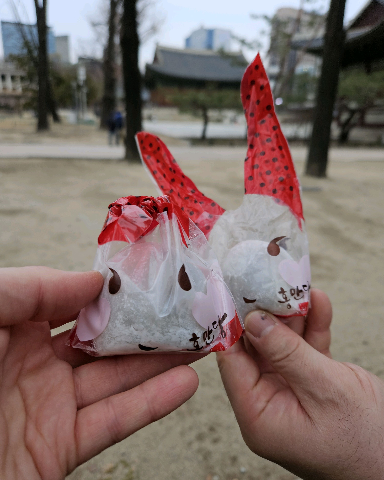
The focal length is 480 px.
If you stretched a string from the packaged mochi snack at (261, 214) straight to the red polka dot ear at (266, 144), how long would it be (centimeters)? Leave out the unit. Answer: 4.2
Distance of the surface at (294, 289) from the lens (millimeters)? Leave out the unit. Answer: 251
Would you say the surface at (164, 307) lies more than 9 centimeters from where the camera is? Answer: Yep
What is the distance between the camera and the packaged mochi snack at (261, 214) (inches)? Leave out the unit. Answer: 10.7
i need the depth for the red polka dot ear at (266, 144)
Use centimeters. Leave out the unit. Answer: 28.1
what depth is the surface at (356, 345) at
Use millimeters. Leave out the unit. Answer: 404
